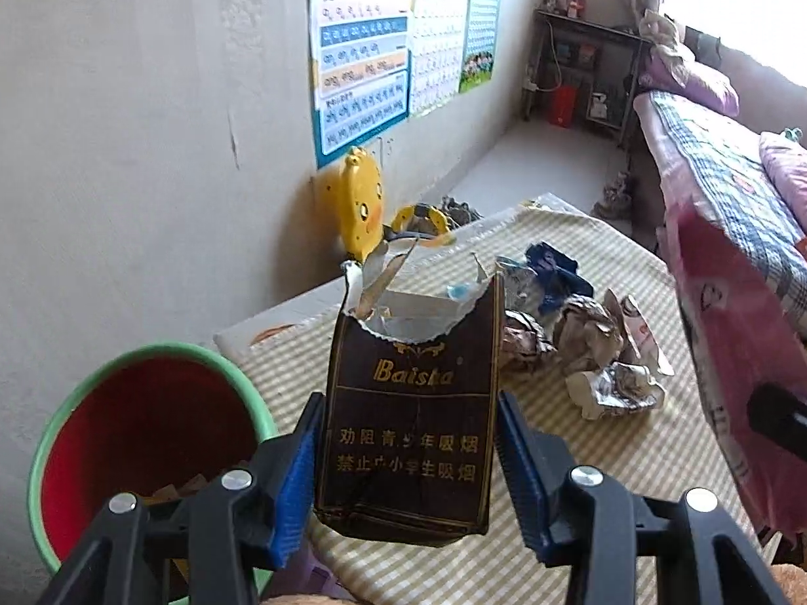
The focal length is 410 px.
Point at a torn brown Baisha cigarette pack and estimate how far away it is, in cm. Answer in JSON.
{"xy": [416, 406], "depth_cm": 9.9}
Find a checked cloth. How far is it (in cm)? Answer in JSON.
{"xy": [547, 577], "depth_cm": 22.4}
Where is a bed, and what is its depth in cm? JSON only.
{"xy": [744, 176], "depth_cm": 78.3}
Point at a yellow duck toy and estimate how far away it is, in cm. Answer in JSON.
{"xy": [360, 202], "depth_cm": 78.0}
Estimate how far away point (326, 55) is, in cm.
63.1
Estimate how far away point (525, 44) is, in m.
1.876
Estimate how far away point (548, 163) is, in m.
1.834
